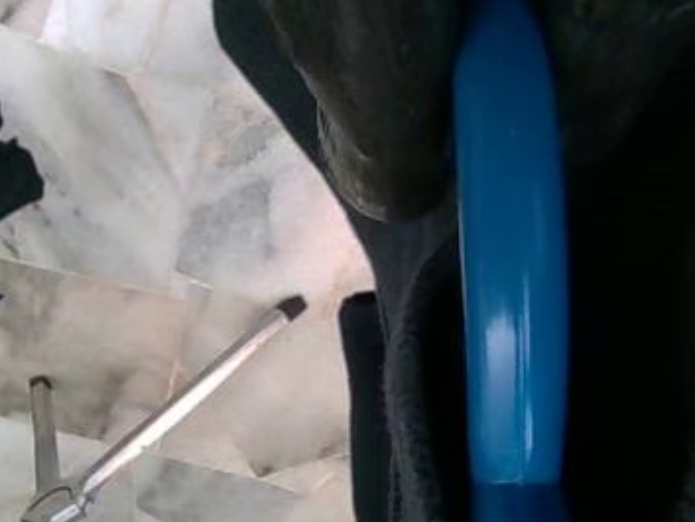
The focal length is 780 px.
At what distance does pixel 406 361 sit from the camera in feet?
0.258

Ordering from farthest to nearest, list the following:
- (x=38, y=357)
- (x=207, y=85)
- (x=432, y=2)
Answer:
(x=38, y=357) > (x=207, y=85) > (x=432, y=2)

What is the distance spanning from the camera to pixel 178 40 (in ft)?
2.934

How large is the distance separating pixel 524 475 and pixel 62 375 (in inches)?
47.89

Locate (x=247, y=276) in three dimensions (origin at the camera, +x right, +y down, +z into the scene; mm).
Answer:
(-127, 21, 1028)

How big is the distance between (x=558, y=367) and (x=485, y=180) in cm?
1.8

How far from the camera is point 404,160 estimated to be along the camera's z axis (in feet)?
0.249

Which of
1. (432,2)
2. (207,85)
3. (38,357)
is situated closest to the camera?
(432,2)

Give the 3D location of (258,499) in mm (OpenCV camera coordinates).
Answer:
(-135, 370, 1233)

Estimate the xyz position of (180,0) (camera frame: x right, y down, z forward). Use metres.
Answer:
(-0.179, -0.281, 0.871)

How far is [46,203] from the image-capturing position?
1045 millimetres

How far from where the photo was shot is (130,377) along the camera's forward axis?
1.163 meters

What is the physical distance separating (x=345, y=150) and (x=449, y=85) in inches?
0.66

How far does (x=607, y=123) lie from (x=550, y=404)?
1.03 inches

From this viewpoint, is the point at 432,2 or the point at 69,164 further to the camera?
the point at 69,164

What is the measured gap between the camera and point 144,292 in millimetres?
1079

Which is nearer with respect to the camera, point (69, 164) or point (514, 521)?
point (514, 521)

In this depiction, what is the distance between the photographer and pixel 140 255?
3.447ft

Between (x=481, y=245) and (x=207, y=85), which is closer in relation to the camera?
(x=481, y=245)

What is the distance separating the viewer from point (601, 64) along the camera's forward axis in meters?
0.066

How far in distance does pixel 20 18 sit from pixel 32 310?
1.352 feet

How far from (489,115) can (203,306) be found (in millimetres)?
1028

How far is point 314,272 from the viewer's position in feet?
3.290
